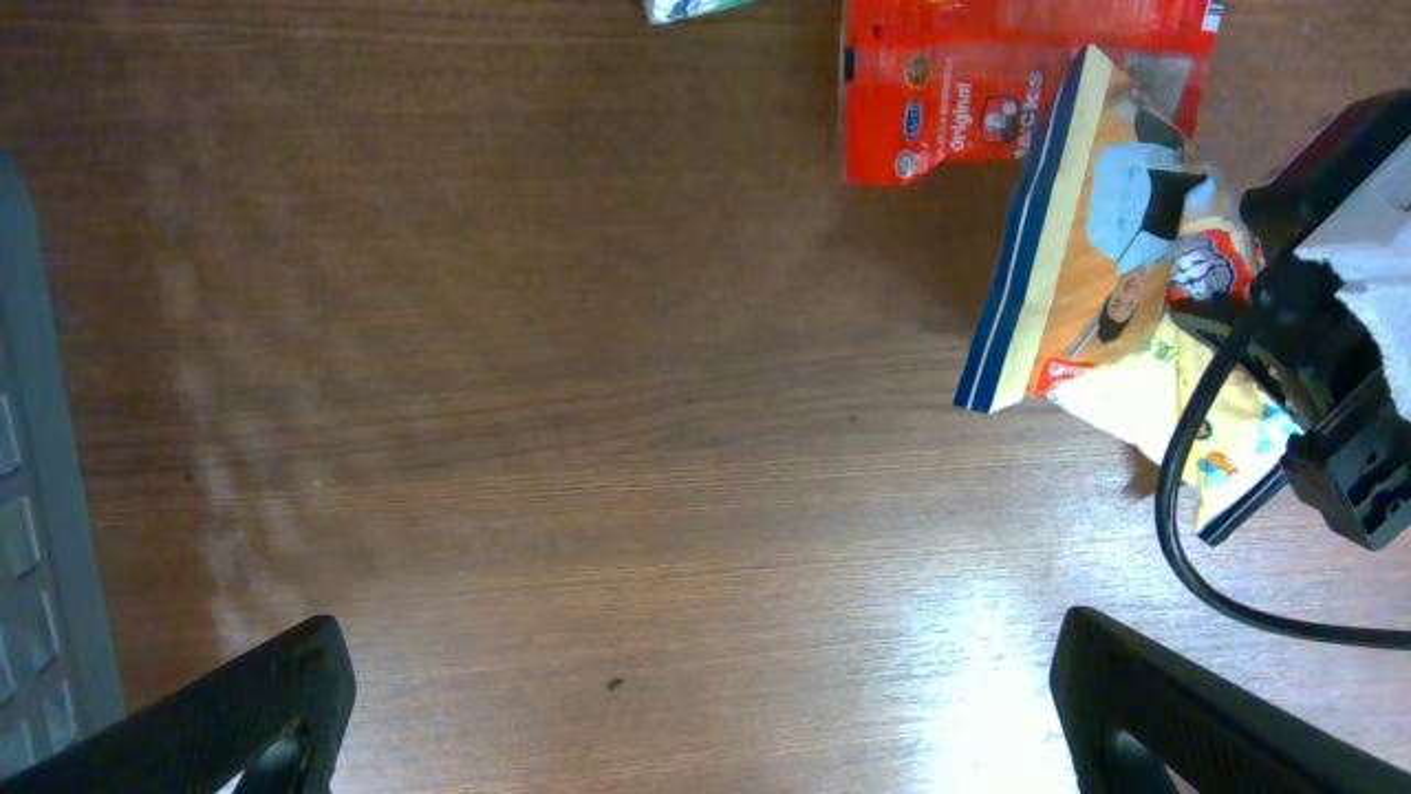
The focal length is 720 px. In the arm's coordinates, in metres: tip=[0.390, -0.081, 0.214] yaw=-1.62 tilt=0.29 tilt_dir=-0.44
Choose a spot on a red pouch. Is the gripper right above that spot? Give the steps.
Red pouch: pixel (953, 62)
Going straight down, the gripper lands at: (649, 377)
Error right in the picture ≈ 0.114 m
Error up in the picture ≈ 0.126 m
Picture right, in the arm's axes = (cos(yaw), sin(yaw)) = (cos(-1.62), sin(-1.62)) = (-0.049, -0.999)
Picture up, in the arm's axes = (-sin(yaw), cos(yaw)) = (0.999, -0.049)
Move = error right · picture right + error up · picture up = 0.114 · (-0.049, -0.999) + 0.126 · (0.999, -0.049) = (0.120, -0.120) m
Goal = tip + move = (0.390, -0.081) + (0.120, -0.120) = (0.510, -0.201) m
Distance to move = √(0.120² + (-0.120)²) = 0.170 m
Lined up (within 0.02 m)? 0.170 ≥ 0.02, so no
